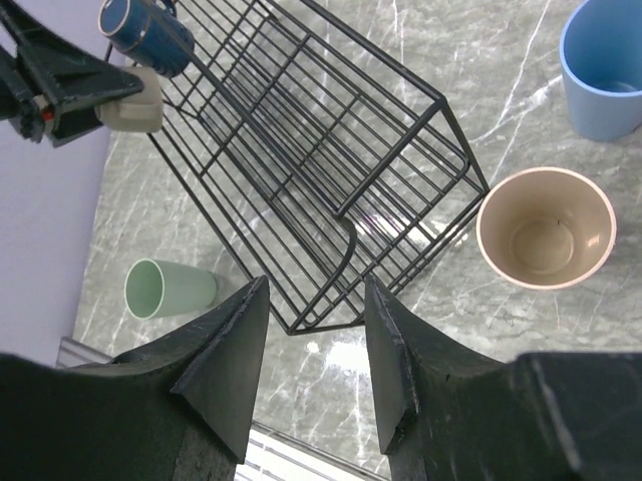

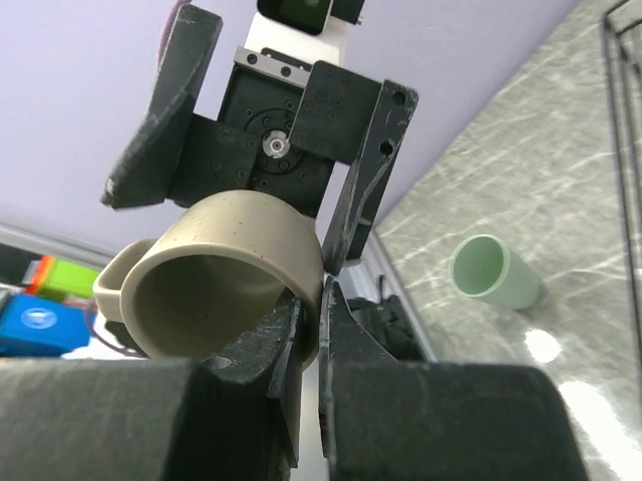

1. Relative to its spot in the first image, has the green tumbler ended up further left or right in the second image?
Right
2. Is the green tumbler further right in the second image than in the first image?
Yes
